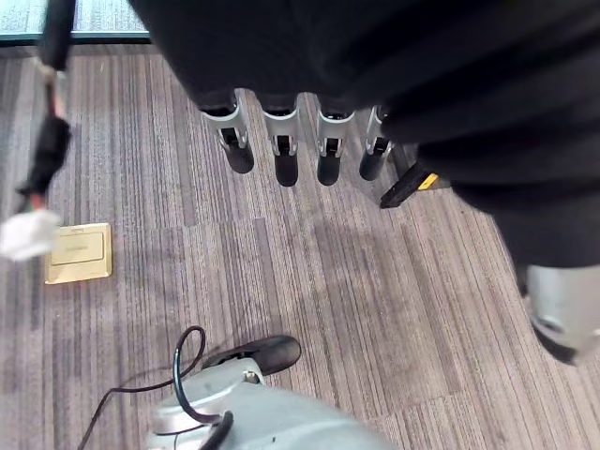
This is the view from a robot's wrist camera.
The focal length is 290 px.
The spot at pixel (36, 386) and the spot at pixel (242, 417): which is further from the camera? Answer in a sentence.
Seen from the camera, of the spot at pixel (36, 386) and the spot at pixel (242, 417) the further one is the spot at pixel (36, 386).
How far do you reckon the spot at pixel (562, 285) is from the spot at pixel (573, 357)? Measure in inches. Answer in a sentence.
The actual distance between the spot at pixel (562, 285) and the spot at pixel (573, 357) is close to 1.6 inches.
The spot at pixel (562, 285) is it farther from camera than the spot at pixel (323, 42)?
yep
i need the depth for the spot at pixel (487, 122)
Measure in inches. Answer in a sentence.
In this image, the depth of the spot at pixel (487, 122) is roughly 2.7 inches.
is the spot at pixel (180, 165) nearer to camera compared to the spot at pixel (573, 357)
nope
